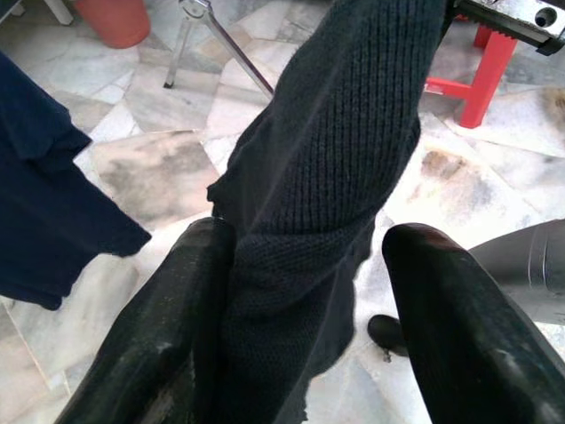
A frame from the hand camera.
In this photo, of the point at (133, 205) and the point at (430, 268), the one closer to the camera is the point at (430, 268).
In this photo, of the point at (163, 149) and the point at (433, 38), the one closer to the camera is the point at (433, 38).
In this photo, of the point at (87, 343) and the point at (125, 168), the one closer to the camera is the point at (87, 343).
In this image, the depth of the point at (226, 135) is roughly 1060 millimeters.
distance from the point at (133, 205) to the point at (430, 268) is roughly 1014 millimeters
